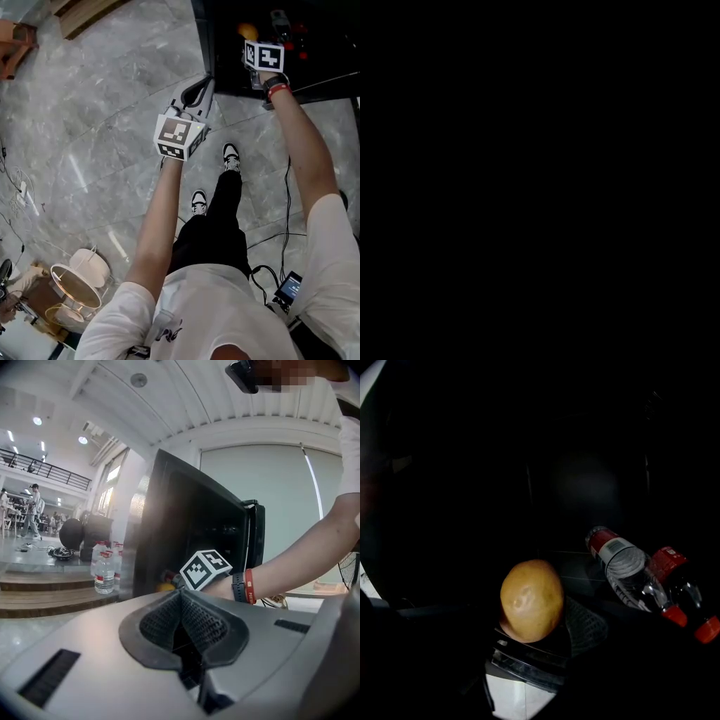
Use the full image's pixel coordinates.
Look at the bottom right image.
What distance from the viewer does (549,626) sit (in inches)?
2.96

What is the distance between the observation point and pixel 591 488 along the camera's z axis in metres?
0.233

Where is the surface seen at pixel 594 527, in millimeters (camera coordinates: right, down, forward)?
(135, -30, 249)

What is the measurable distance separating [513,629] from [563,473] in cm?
31.2

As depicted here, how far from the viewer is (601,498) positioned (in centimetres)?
23.3

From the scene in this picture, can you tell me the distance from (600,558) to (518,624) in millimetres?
155

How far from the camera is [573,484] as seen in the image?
246mm

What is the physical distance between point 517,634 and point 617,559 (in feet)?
0.498

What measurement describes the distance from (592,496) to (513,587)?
262 mm

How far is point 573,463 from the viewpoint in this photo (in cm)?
22.7

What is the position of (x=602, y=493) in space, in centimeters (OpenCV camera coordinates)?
(15.1, -11.1, 22.8)

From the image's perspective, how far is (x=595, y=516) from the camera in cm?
25.3

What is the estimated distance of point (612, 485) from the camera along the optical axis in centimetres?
21.1

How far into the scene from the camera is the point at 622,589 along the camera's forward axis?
113mm
